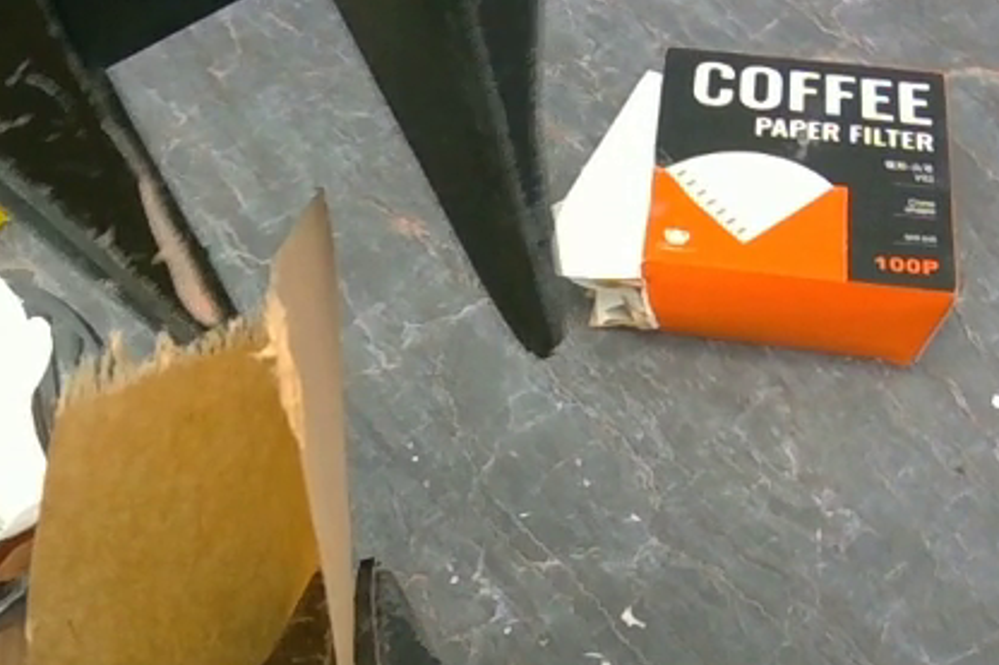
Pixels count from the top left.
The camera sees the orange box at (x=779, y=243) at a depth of 44.9 centimetres.
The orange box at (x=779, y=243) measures 16.1 centimetres across.
